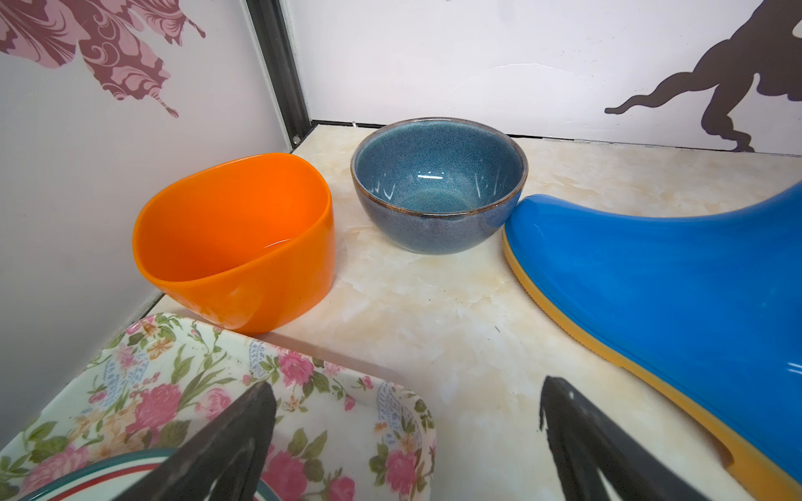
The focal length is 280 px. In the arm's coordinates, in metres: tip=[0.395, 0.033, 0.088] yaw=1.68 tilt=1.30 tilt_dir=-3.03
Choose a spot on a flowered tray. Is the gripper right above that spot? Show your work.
Flowered tray: at (173, 390)
Spot straight below the gripper: (406, 457)
Offset right in the picture ≈ -0.144 m
Offset up in the picture ≈ 0.033 m
Picture right, in the arm's axes = (cos(yaw), sin(yaw)) = (cos(1.68), sin(1.68)) = (-0.109, 0.994)
Picture up, in the arm's axes = (-sin(yaw), cos(yaw)) = (-0.994, -0.109)
Move = offset right × picture right + offset up × picture up = -0.144 × (-0.109, 0.994) + 0.033 × (-0.994, -0.109) = (-0.017, -0.147) m
Goal = tip + move = (0.395, 0.033) + (-0.017, -0.147) = (0.378, -0.114) m
Length of the move = √((-0.017)² + (-0.147)²) = 0.148 m
Lined up (within 0.02 m)? 0.148 ≥ 0.02, so no
